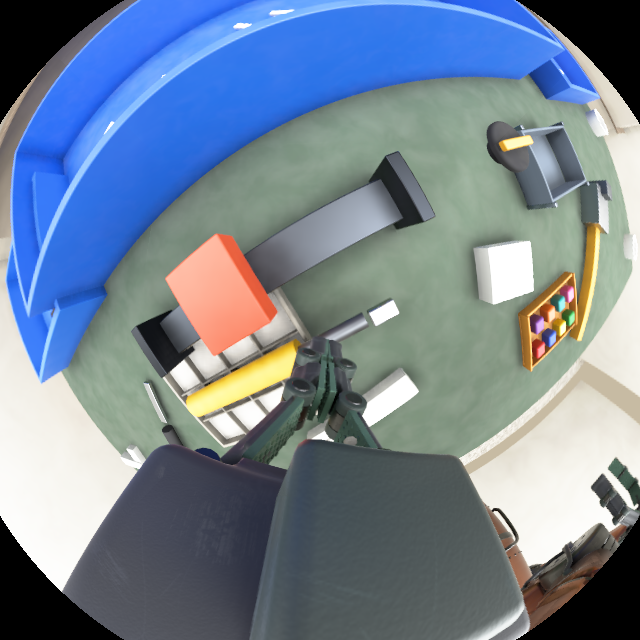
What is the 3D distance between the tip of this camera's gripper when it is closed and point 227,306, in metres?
0.09

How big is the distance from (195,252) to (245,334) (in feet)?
0.28

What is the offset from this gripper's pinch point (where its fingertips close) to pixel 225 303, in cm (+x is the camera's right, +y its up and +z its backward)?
(-8.3, 4.6, -1.2)

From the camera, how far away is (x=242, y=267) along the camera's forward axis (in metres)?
0.18

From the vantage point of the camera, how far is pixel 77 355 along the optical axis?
1.031 feet

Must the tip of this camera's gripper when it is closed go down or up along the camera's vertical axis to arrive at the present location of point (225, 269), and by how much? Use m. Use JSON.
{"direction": "up", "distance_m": 0.073}

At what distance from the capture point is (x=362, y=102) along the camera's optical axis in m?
0.20

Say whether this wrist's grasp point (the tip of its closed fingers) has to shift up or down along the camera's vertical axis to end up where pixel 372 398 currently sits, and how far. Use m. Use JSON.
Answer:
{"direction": "down", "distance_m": 0.075}

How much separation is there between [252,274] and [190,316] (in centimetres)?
7.1

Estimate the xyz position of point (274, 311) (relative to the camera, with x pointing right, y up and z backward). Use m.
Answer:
(-0.042, 0.008, -0.208)

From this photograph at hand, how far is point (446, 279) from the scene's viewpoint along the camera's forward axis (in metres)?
0.26

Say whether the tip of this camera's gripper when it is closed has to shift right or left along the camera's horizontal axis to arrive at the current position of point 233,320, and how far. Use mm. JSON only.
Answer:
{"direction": "left", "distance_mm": 77}

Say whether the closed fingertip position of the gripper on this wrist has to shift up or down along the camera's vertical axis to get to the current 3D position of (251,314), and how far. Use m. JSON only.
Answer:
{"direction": "up", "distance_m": 0.036}

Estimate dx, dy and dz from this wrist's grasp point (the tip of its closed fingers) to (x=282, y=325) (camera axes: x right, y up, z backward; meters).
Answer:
(-0.049, 0.025, -0.109)

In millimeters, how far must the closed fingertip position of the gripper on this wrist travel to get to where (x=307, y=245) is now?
118

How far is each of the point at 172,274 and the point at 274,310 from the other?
0.10 m

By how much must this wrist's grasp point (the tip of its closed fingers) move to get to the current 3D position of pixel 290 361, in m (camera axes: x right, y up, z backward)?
(-0.034, -0.013, -0.067)

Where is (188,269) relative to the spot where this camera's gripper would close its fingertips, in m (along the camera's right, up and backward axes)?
(-0.118, 0.076, -0.004)

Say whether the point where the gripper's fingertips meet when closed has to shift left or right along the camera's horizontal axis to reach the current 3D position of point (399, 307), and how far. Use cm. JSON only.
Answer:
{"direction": "right", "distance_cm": 9.9}

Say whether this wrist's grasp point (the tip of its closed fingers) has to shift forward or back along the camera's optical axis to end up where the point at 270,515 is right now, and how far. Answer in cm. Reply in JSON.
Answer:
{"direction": "back", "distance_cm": 13.8}
